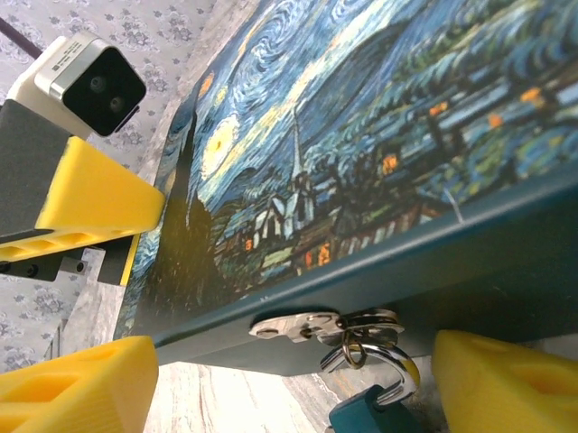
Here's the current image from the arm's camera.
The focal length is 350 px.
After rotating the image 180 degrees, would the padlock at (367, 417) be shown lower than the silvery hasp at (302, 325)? no
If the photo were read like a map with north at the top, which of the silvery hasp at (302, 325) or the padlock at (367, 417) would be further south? the padlock
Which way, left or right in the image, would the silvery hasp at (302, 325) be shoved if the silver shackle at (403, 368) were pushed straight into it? left
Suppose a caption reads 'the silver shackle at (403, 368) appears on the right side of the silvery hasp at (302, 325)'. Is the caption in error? no
